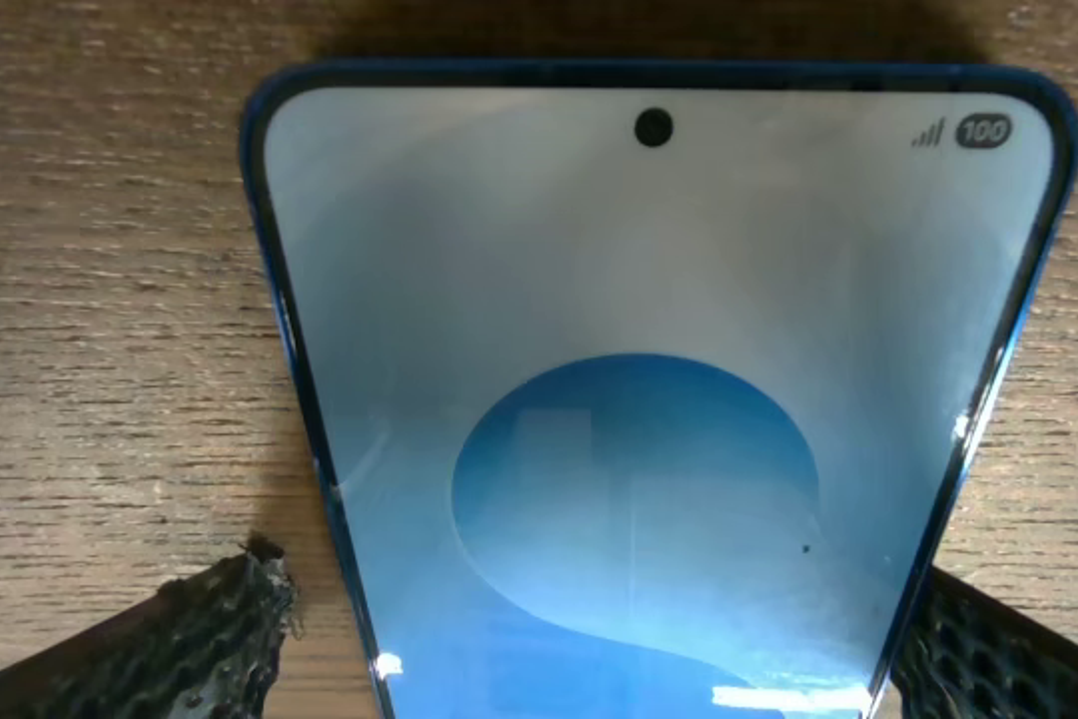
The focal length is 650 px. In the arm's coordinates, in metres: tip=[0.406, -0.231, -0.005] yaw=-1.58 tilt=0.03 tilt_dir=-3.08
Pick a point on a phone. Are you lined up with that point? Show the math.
Phone: at (655, 276)
Spot straight below the gripper: (585, 590)
Offset right in the image ≈ 0.008 m
Offset up in the image ≈ 0.052 m
Image right, in the arm's axes = (cos(yaw), sin(yaw)) = (cos(-1.58), sin(-1.58)) = (-0.009, -1.000)
Image up, in the arm's axes = (-sin(yaw), cos(yaw)) = (1.000, -0.009)
Move = offset right × image right + offset up × image up = 0.008 × (-0.009, -1.000) + 0.052 × (1.000, -0.009) = (0.052, -0.008) m
Target = tip + move = (0.406, -0.231) + (0.052, -0.008) = (0.458, -0.239) m
Distance to move = √(0.052² + (-0.008)²) = 0.053 m
Lined up (within 0.02 m)? 0.053 ≥ 0.02, so no
